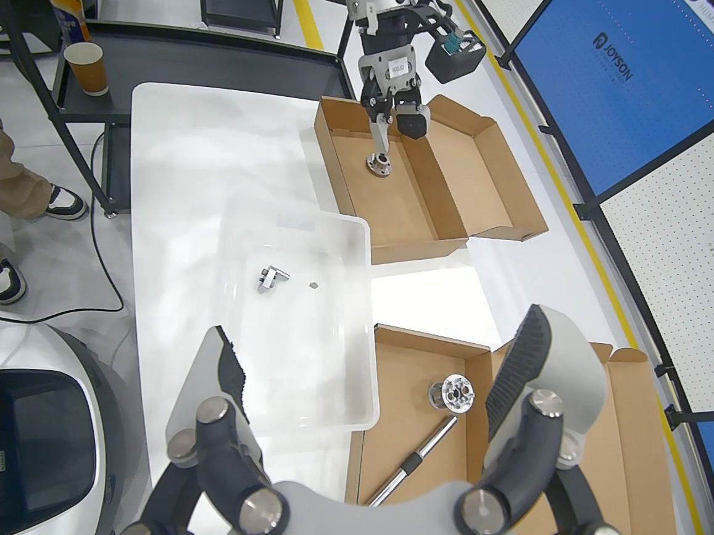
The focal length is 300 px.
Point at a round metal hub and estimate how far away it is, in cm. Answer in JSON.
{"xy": [450, 395], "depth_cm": 44.7}
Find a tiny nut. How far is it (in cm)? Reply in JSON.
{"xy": [314, 285], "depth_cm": 48.2}
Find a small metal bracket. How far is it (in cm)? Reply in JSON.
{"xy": [271, 276], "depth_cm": 44.5}
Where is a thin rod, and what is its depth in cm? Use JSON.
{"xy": [413, 458], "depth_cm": 43.4}
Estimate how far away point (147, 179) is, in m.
0.43
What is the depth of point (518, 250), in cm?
157.2
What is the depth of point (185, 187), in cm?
45.4
